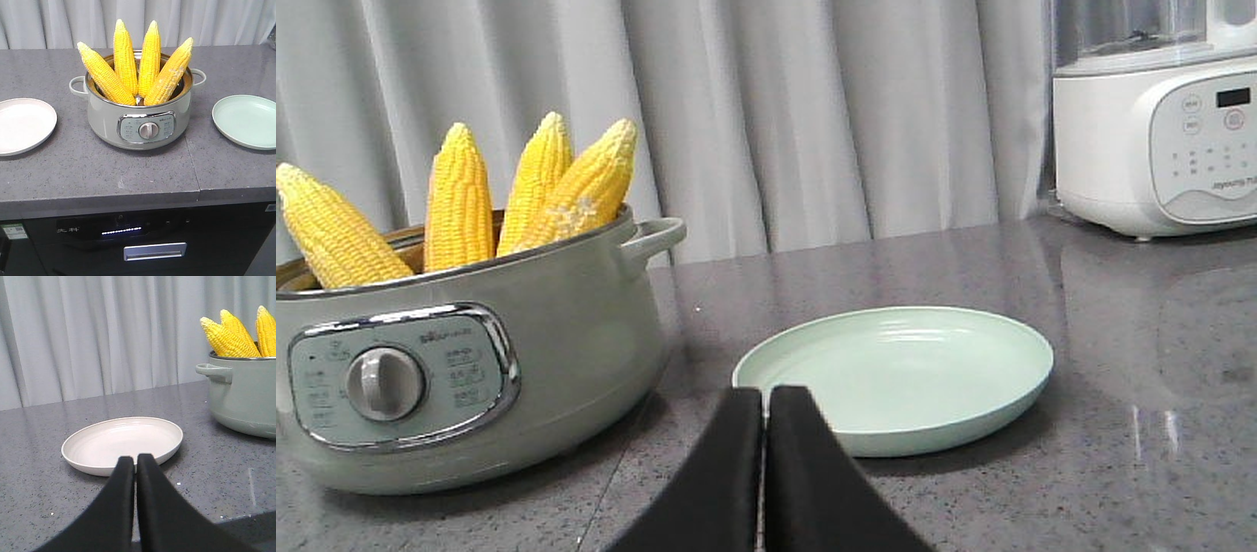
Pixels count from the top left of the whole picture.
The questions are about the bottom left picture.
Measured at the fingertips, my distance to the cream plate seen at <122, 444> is 38.0 cm.
